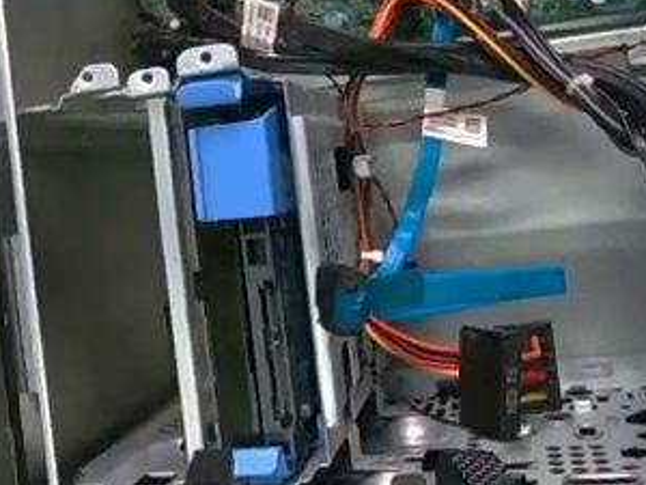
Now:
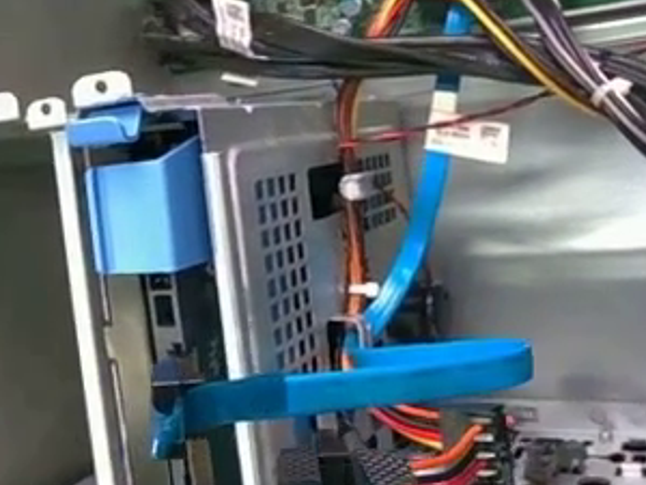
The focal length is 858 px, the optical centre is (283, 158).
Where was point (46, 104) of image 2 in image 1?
[147, 73]
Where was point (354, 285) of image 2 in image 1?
[363, 252]
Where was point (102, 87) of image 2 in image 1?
[206, 57]
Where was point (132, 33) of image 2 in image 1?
[123, 40]
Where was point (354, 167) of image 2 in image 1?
[361, 149]
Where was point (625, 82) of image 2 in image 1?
[589, 78]
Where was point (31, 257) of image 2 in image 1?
[69, 232]
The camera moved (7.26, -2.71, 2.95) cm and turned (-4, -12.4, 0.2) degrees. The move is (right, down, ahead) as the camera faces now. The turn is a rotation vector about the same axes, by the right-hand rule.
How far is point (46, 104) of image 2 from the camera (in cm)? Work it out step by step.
Same point in image 1: (147, 73)
Lens distortion: small
Without the rotation = (147, 73) rotated by (4, 12.4, -0.2) degrees = (333, 13)
Disparity in x = 333 - 46 = 287 px
Pixels from centre = 333 - 283 = 50 px
Depth = (focal length * move right - pixels from centre * move ahead) / disparity = (858 * 7.26 - 50 * 2.95) / 287 = (6229.08 - 147.5) / 287 = 6081.58 / 287 = 21.2 cm
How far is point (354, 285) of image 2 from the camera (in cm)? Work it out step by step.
Same point in image 1: (363, 252)
Lens distortion: small
Without the rotation = (363, 252) rotated by (4, 12.4, -0.2) degrees = (557, 194)
Disparity in x = 557 - 354 = 203 px
Pixels from centre = 557 - 283 = 274 px
Depth = (focal length * move right - pixels from centre * move ahead) / disparity = (858 * 7.26 - 274 * 2.95) / 203 = (6229.08 - 808.3) / 203 = 5420.78 / 203 = 26.7 cm
